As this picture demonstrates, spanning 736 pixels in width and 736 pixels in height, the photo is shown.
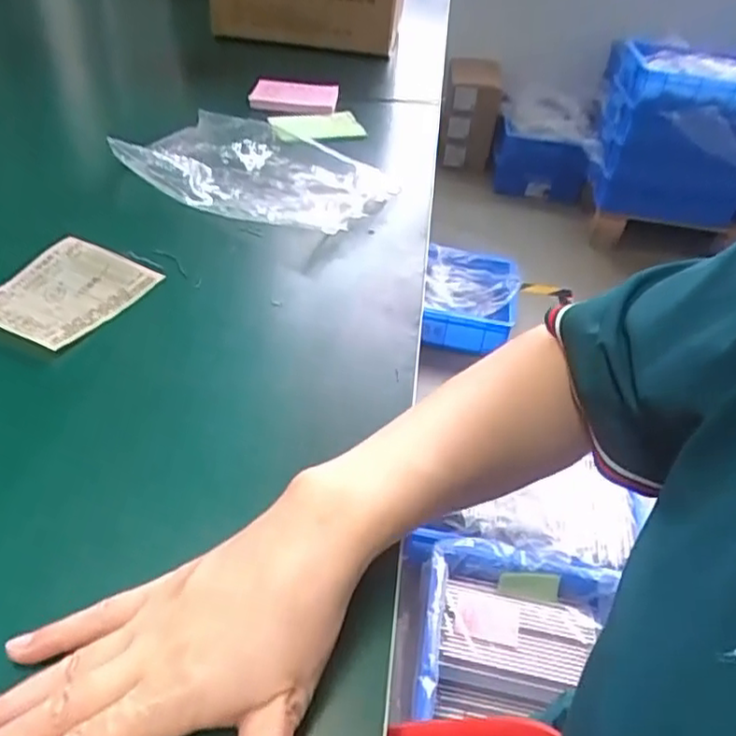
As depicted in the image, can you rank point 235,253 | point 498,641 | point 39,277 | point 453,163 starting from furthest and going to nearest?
point 453,163, point 498,641, point 235,253, point 39,277

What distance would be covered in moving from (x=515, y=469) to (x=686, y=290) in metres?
0.12

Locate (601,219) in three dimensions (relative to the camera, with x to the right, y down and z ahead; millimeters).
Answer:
(719, -460, 2071)

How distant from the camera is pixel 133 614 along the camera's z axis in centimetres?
28.4

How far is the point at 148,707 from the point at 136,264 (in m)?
0.34

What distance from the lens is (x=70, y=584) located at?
0.32 meters

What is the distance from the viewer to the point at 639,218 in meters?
2.05

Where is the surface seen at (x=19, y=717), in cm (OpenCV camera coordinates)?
(-13.1, 13.1, 25.1)

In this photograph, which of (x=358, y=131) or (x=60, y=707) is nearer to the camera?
(x=60, y=707)

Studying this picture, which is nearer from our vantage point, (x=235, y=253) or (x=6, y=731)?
(x=6, y=731)

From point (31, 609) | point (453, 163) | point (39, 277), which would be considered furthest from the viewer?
point (453, 163)

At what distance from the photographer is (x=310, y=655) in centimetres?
26.0

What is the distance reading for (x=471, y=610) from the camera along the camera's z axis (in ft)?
3.37

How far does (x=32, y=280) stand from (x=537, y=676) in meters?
0.85

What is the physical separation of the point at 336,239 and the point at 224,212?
0.342 ft

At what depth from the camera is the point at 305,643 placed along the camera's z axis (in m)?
0.26

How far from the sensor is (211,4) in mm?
1007

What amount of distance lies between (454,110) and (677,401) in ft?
8.06

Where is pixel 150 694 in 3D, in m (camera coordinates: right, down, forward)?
(-0.080, 0.120, 0.247)

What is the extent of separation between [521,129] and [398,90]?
3.494ft

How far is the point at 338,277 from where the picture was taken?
1.738ft

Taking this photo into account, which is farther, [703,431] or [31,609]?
[31,609]

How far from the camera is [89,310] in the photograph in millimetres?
464
